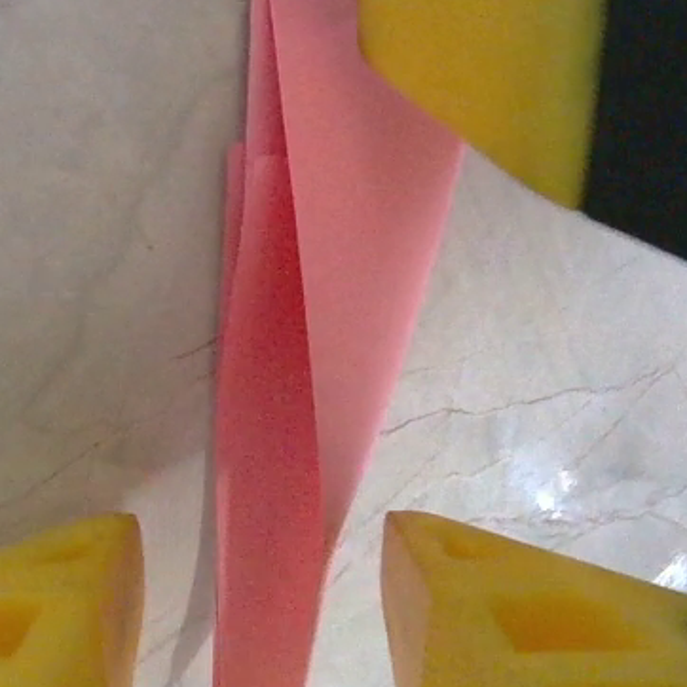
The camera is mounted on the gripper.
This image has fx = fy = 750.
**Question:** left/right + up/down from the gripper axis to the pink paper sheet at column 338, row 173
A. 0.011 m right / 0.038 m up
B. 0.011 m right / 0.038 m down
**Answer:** A

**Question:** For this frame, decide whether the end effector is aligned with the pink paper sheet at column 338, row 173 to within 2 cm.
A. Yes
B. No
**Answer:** B

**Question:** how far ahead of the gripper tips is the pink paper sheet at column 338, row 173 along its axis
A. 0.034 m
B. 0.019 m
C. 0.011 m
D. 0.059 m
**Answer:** A

